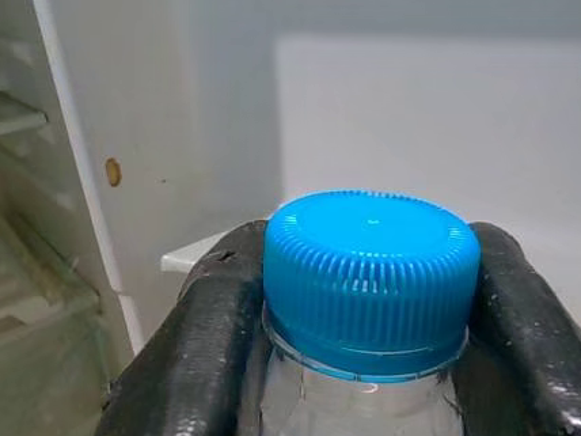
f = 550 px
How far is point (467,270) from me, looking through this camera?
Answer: ~6.9 centimeters
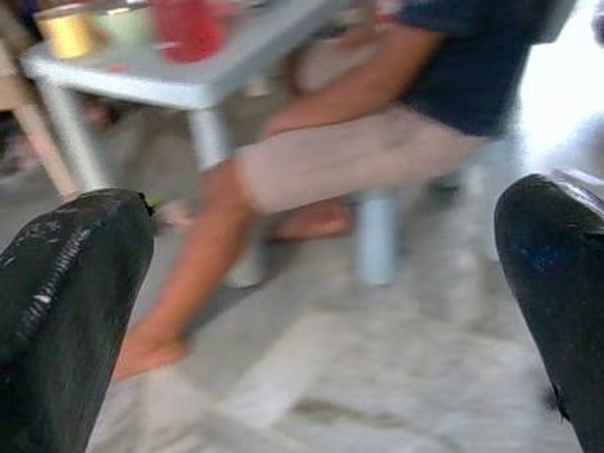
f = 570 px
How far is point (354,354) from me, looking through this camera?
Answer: ~106.2 centimeters
